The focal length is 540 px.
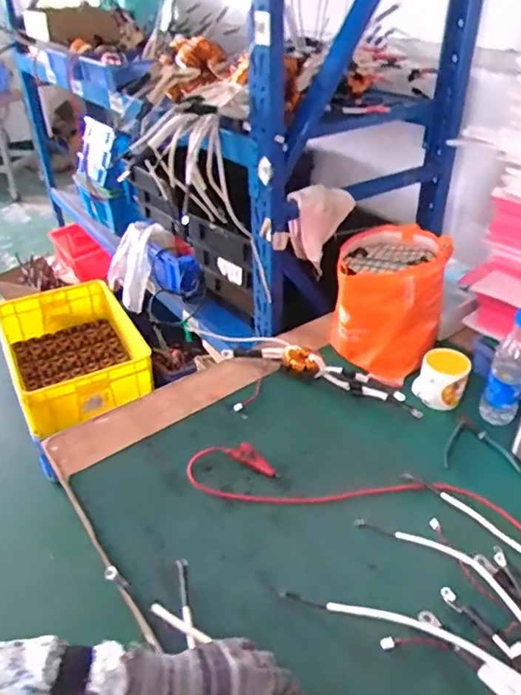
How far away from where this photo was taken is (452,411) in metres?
1.012

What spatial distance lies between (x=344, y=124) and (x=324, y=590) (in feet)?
3.173

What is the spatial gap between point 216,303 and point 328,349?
58.1cm

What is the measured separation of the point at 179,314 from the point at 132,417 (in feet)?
2.371

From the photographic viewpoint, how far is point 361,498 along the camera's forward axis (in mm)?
871

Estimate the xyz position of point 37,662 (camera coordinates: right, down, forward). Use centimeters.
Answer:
(-15.6, 22.0, 38.0)

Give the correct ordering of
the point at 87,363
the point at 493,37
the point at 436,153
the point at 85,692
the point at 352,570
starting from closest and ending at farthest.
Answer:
the point at 85,692
the point at 352,570
the point at 493,37
the point at 436,153
the point at 87,363

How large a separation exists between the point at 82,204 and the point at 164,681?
7.648 feet

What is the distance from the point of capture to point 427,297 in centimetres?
103.5

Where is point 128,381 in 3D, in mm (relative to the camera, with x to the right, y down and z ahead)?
(-422, 109, 1717)

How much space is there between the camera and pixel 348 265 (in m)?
1.064

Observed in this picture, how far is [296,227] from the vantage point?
1176 millimetres

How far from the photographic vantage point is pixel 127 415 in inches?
40.20

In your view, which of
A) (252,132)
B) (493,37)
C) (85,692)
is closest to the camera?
(85,692)

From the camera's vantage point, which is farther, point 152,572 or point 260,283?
point 260,283

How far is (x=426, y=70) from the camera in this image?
1.327 meters

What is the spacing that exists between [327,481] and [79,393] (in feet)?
3.312

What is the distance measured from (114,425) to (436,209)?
1001 millimetres

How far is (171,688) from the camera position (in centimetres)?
40.2

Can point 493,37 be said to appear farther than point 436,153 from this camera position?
No

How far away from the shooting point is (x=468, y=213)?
1.411 m

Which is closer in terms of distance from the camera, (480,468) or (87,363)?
(480,468)

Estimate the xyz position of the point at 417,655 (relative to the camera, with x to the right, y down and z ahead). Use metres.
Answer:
(0.192, 0.377, 0.663)
